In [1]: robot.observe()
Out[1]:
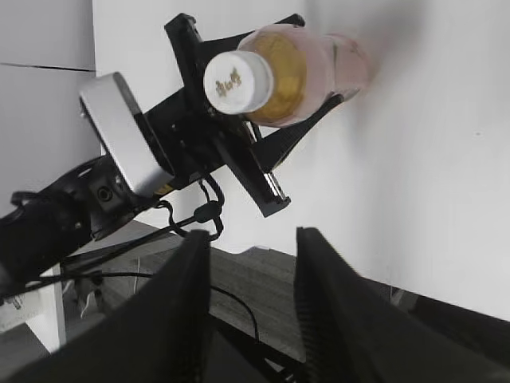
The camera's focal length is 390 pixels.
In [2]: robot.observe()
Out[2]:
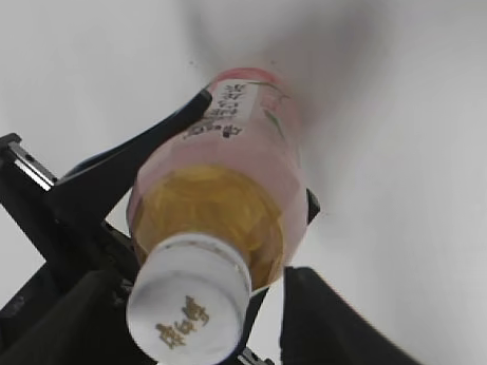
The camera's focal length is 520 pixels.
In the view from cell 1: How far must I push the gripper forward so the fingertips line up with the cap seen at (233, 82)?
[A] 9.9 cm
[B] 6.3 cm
A
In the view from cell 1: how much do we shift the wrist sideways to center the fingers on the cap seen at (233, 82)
0.8 cm to the left
